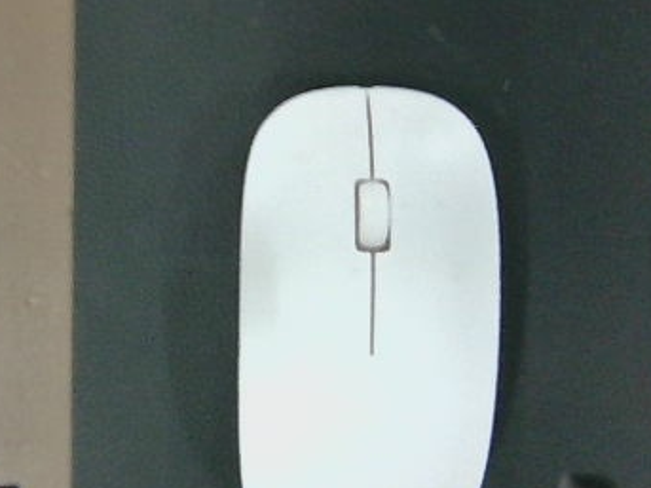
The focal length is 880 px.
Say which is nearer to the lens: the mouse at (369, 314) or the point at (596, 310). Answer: the mouse at (369, 314)
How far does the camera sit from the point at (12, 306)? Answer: 21.2 centimeters
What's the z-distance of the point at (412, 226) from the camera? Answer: 19.7 centimeters
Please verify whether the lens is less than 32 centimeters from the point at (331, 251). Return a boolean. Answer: true
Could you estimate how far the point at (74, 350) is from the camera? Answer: 21.7 centimeters
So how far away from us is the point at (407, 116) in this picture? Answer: 19.6 centimeters
